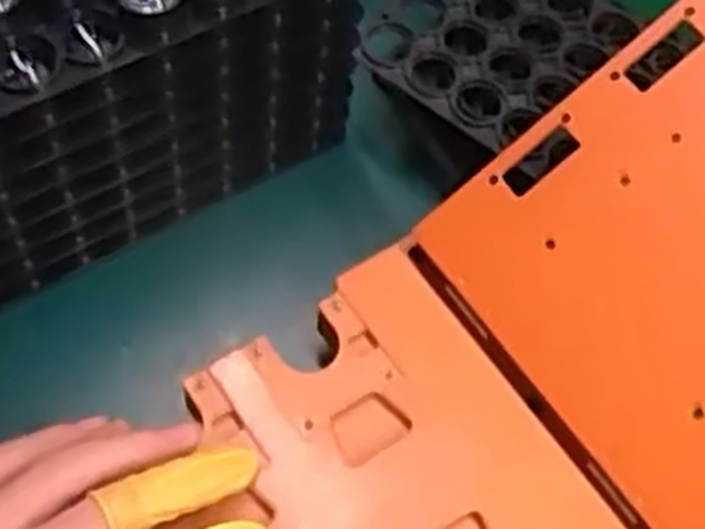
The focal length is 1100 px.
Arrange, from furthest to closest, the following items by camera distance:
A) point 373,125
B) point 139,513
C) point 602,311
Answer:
1. point 373,125
2. point 602,311
3. point 139,513

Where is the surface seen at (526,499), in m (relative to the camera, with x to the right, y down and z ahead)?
(0.063, 0.085, 0.398)

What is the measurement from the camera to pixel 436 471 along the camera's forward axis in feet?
1.319

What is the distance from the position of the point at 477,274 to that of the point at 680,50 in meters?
0.115

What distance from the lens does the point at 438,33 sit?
47.6cm

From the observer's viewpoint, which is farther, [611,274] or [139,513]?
[611,274]

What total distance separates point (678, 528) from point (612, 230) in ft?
0.350

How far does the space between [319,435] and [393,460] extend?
29 millimetres

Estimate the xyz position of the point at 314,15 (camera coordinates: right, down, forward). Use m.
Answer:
(-0.014, -0.095, 0.418)

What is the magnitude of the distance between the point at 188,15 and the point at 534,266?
15.5 centimetres

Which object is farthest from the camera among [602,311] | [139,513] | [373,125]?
[373,125]

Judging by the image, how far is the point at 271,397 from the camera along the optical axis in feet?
1.343

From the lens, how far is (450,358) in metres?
0.419

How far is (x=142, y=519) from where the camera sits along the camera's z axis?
0.362 metres

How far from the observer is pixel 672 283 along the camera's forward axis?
393 millimetres

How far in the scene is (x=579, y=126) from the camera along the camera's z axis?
0.414m

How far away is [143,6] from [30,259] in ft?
0.420

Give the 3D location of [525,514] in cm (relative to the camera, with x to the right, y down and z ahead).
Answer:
(6.2, 8.9, 39.6)

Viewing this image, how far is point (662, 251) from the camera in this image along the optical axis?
0.396m

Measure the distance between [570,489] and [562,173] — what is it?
0.116 m

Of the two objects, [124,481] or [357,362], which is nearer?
[124,481]

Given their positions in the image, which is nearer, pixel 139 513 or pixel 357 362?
pixel 139 513

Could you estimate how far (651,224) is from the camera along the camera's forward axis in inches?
15.71
